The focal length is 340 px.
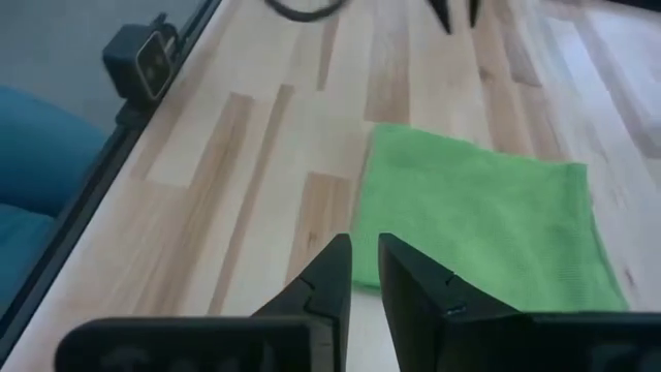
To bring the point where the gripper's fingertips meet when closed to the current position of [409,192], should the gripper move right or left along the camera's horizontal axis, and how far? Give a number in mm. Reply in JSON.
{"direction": "right", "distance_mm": 56}

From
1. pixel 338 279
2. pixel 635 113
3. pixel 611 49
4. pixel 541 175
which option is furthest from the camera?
pixel 611 49

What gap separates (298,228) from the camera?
25.4 centimetres

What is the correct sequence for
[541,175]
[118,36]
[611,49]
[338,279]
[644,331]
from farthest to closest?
[611,49]
[541,175]
[118,36]
[338,279]
[644,331]

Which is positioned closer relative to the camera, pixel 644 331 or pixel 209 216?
pixel 644 331

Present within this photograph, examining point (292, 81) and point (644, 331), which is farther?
point (292, 81)

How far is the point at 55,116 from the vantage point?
488 mm

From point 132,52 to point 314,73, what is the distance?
16.8 cm

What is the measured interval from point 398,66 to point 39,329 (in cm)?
38.2

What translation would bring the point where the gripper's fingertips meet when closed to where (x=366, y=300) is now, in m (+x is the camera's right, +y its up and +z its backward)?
(0.013, -0.059, -0.123)

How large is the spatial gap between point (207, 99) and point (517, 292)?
1.011 feet

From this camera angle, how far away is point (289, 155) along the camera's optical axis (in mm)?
290

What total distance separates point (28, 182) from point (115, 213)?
322mm

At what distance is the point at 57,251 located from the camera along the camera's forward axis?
215 mm

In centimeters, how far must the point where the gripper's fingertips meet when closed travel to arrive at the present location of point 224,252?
15.4

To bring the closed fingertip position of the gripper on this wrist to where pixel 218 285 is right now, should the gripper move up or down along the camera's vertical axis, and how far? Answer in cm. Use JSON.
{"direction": "down", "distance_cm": 4.6}

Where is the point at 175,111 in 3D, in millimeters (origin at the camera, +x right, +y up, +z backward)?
(-139, 68, -296)

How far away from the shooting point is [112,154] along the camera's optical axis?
0.261m

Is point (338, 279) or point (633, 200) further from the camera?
point (633, 200)

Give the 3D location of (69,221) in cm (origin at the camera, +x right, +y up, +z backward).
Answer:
(-18.0, -2.3, -22.8)

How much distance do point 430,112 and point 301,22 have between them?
192 mm

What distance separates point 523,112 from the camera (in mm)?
375

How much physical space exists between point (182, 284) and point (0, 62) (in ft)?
4.335

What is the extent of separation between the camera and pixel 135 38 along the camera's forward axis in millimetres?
264

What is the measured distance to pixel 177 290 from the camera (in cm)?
21.5

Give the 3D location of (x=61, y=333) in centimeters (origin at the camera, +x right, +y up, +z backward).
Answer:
(-15.7, -8.4, -19.2)

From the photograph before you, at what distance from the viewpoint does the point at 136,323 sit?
0.035 meters
